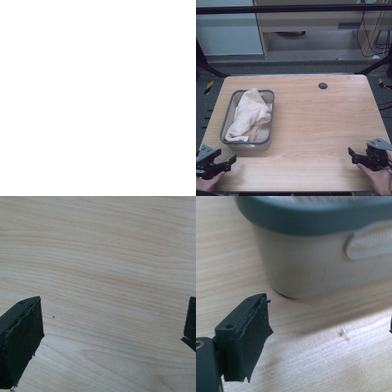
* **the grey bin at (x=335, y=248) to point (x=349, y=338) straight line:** 7.5 cm
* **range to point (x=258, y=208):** 8.1 cm
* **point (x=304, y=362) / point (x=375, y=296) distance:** 9.0 cm
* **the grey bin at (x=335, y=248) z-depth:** 10.4 cm
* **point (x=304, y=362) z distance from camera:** 13.0 cm
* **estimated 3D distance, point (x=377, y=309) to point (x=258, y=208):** 12.7 cm
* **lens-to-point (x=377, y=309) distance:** 15.3 cm
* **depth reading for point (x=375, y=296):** 16.1 cm
